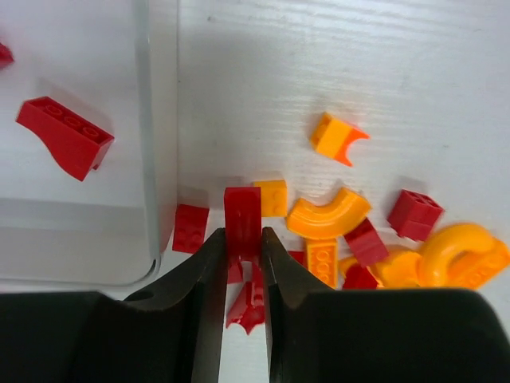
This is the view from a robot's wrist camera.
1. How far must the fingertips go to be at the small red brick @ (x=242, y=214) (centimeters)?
2.0 centimeters.
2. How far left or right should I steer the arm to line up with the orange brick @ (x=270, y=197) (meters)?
Right: 0.012 meters.
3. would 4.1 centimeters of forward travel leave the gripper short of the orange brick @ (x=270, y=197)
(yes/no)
No.
